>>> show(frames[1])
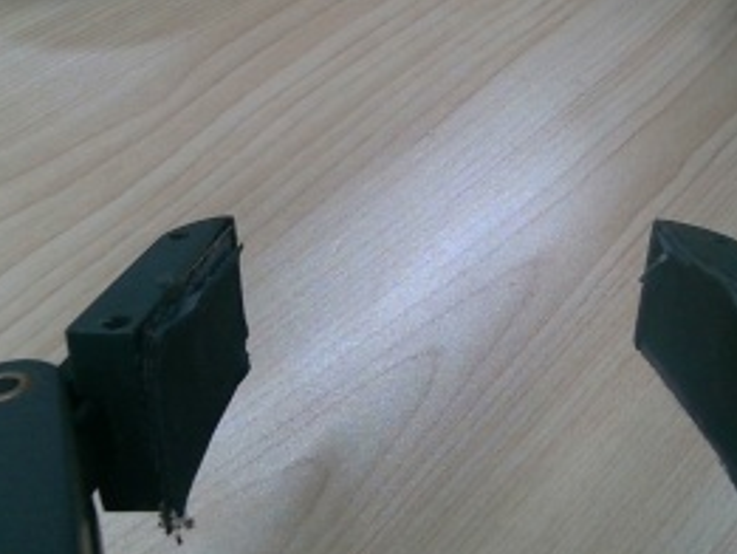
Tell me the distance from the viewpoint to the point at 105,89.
The depth of the point at 105,89 is 20.5 centimetres.
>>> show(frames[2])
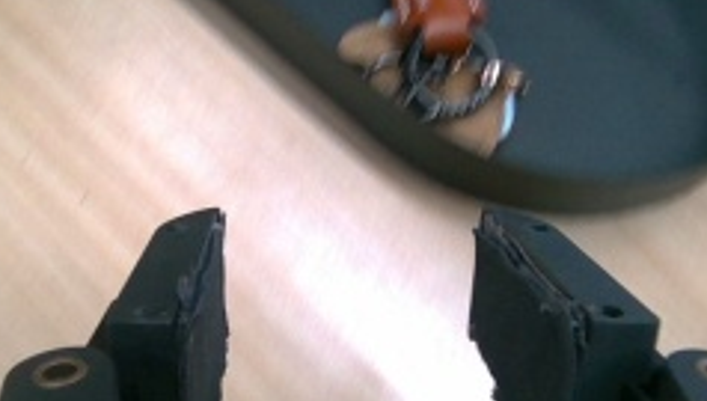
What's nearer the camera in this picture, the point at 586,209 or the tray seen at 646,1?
Depth-wise, of the point at 586,209 and the tray seen at 646,1, the nearer is the point at 586,209.
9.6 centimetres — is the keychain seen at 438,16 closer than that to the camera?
no
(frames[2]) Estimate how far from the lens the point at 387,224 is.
The camera sees the point at 387,224 at a depth of 18.7 centimetres.
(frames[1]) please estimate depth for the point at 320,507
The estimated depth of the point at 320,507 from the camera is 14.7 centimetres.
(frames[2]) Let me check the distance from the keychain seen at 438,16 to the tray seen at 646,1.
The distance separating the keychain seen at 438,16 and the tray seen at 646,1 is roughly 7.1 centimetres.
